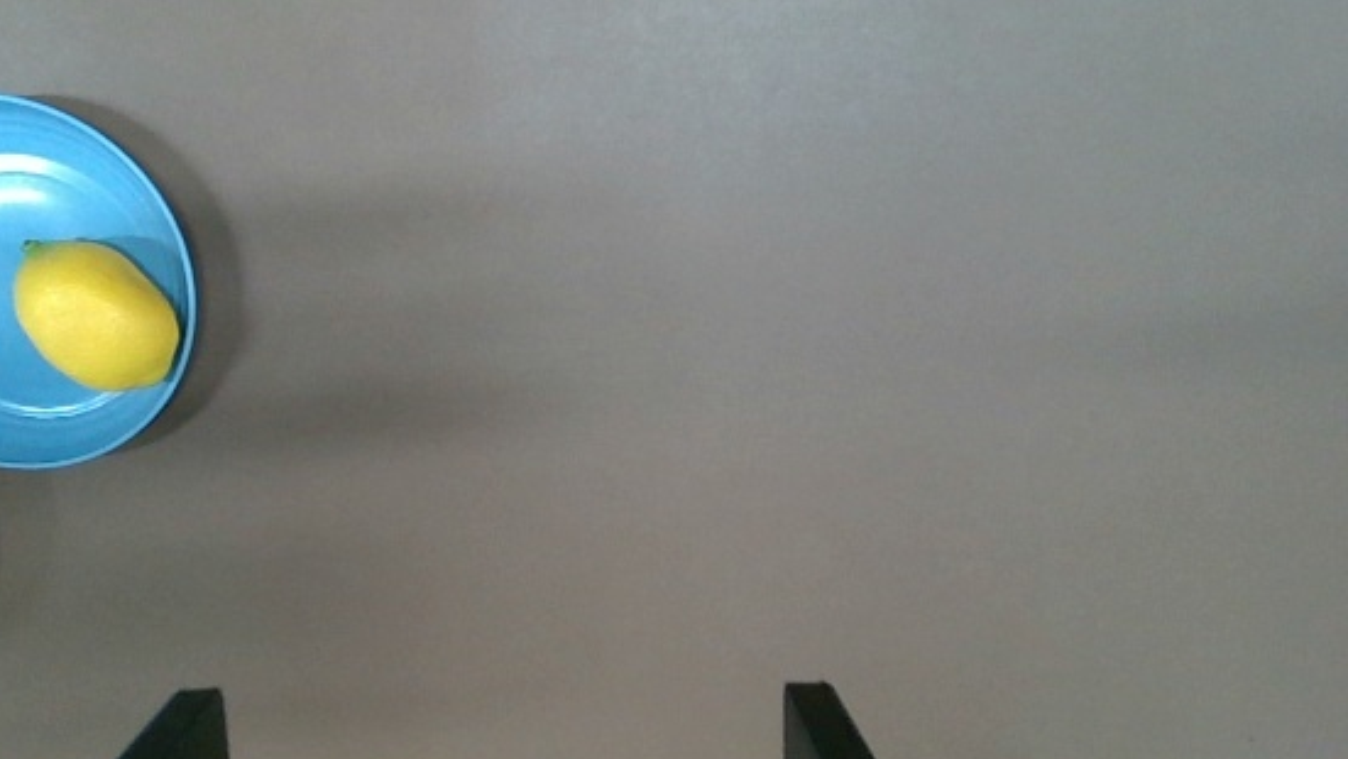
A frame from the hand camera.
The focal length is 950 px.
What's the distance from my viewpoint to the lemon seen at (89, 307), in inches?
17.9 inches.

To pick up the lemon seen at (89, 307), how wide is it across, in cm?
7.8 centimetres.

